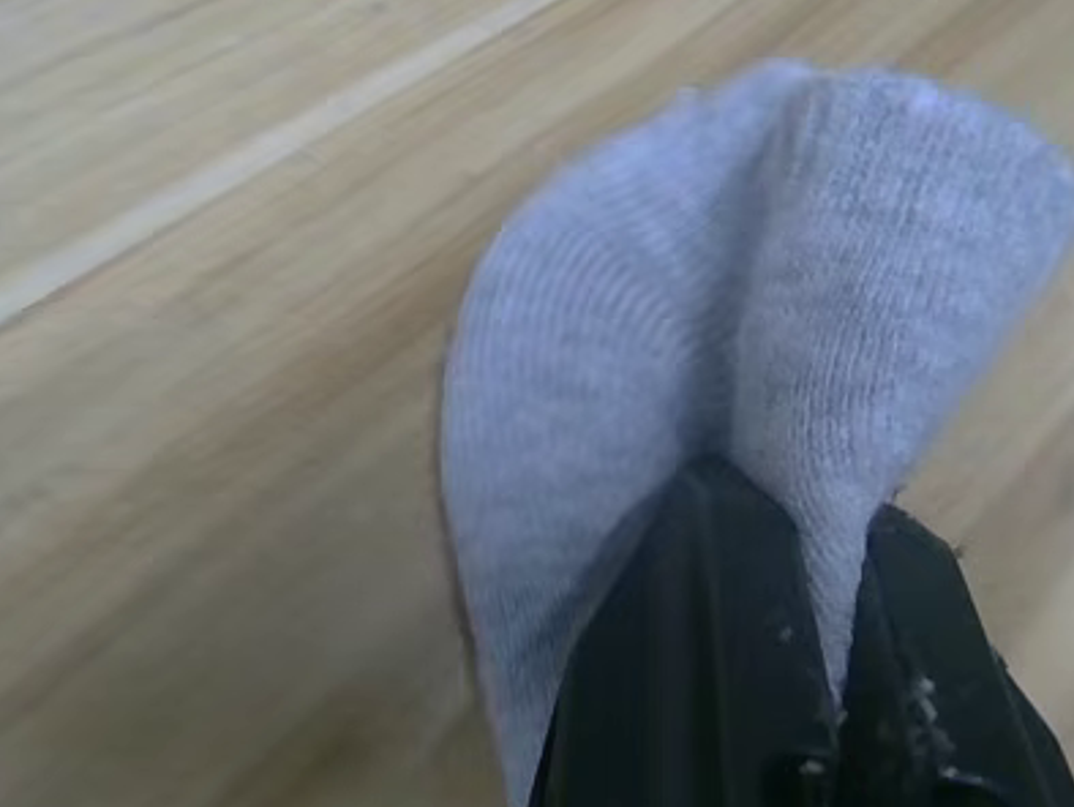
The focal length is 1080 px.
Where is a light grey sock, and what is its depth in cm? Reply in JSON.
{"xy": [764, 325], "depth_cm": 8.7}
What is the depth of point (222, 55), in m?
0.140
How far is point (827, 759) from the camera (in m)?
0.061
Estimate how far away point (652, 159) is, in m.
0.106
